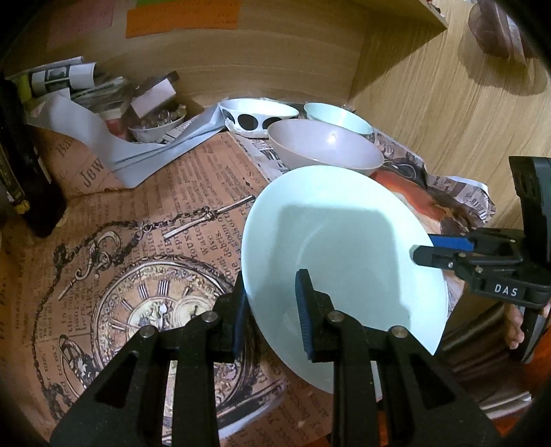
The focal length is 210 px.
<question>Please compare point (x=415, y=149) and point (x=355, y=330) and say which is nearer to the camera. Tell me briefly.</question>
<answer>Looking at point (x=415, y=149) and point (x=355, y=330), the camera sits closer to point (x=355, y=330).</answer>
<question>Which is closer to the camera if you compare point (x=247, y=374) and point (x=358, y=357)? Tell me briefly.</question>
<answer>In the comparison between point (x=247, y=374) and point (x=358, y=357), the closer to the camera is point (x=358, y=357).</answer>
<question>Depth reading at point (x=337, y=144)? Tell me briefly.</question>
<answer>The camera sees point (x=337, y=144) at a depth of 30.8 cm.</answer>
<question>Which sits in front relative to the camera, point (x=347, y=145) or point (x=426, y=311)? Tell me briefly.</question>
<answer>The nearer to the camera, of point (x=347, y=145) and point (x=426, y=311), is point (x=426, y=311).</answer>
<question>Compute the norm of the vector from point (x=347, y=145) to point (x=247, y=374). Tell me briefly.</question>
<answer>Between point (x=347, y=145) and point (x=247, y=374), the distance is 31.8 cm.</answer>
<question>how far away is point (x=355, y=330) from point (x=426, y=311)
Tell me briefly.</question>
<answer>From point (x=426, y=311) to point (x=355, y=330) it is 12.0 cm.</answer>
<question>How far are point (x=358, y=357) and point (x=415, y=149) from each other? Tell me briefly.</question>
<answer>Point (x=358, y=357) and point (x=415, y=149) sit about 43.7 cm from each other.</answer>
